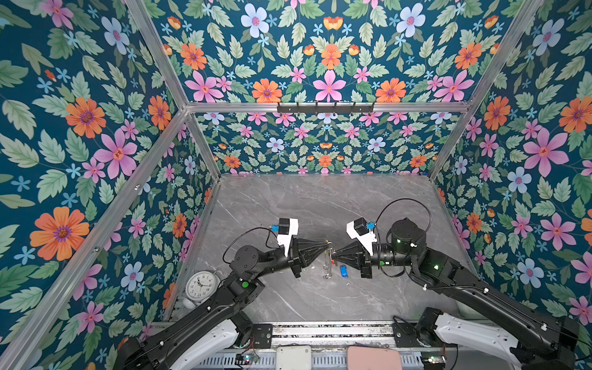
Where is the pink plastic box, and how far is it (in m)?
(356, 356), 0.702 m
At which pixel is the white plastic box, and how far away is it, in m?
(286, 356), 0.705 m
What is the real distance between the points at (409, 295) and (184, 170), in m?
1.05
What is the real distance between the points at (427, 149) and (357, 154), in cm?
35.2
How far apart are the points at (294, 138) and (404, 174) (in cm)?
64.3
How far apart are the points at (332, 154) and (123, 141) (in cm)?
83.2
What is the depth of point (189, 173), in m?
1.03
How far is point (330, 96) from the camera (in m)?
0.93
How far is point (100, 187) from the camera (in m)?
0.60
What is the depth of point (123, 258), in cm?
68.3
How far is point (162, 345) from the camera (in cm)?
43.2
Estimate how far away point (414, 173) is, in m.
1.27
